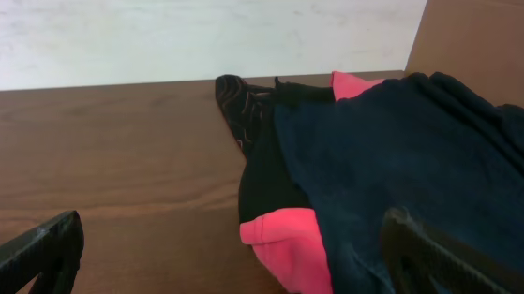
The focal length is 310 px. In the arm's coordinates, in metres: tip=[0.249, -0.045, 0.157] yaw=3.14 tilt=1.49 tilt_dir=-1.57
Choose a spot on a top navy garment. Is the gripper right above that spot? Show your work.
Top navy garment: pixel (411, 147)
Spot straight below the gripper: below the picture
Gap right in the picture ≈ 0.216 m
Gap up in the picture ≈ 0.237 m
Picture right, in the arm's axes = (cos(yaw), sin(yaw)) = (cos(3.14), sin(3.14)) = (-1.000, 0.002)
Picture up, in the arm's axes = (-sin(yaw), cos(yaw)) = (-0.002, -1.000)
Move = gap right · picture right + gap up · picture up = 0.216 · (-1.000, 0.002) + 0.237 · (-0.002, -1.000) = (-0.216, -0.237) m
Target = tip + move = (0.249, -0.045) + (-0.216, -0.237) = (0.033, -0.282) m
Length of the move = √((-0.216)² + (-0.237)²) = 0.321 m
Lined up (within 0.02 m)? 0.321 ≥ 0.02, so no
